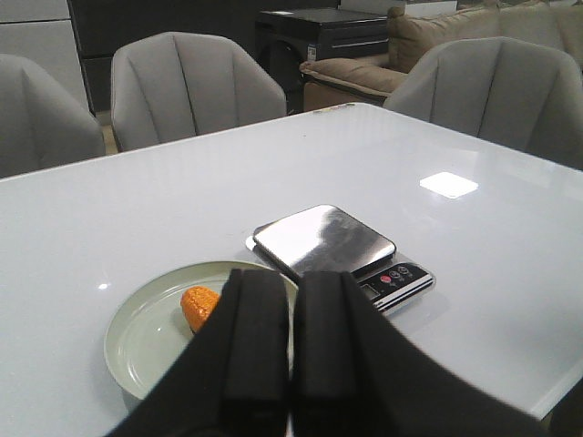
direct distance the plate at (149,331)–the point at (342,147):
57.9 cm
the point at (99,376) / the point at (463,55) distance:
111.8 cm
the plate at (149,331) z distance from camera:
44.8 cm
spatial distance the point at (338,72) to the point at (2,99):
128.1 cm
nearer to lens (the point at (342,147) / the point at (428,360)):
the point at (428,360)
